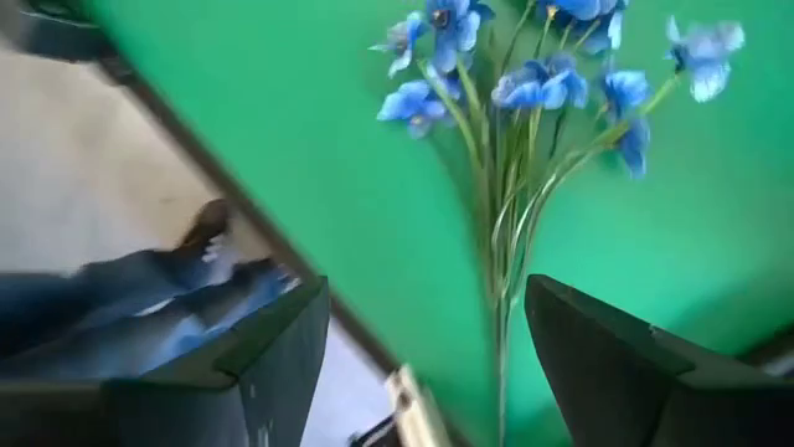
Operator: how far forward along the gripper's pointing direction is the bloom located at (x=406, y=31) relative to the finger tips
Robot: The bloom located at (x=406, y=31): 0.180 m.
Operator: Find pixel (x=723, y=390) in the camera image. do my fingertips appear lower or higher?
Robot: The fingertips are higher in the camera image.
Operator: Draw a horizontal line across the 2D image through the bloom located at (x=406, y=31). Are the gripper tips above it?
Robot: No.
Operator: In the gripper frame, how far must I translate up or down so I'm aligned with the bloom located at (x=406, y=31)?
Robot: Shift 0.079 m up to line up.
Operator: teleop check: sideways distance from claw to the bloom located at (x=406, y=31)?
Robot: Looks like 0.003 m left.
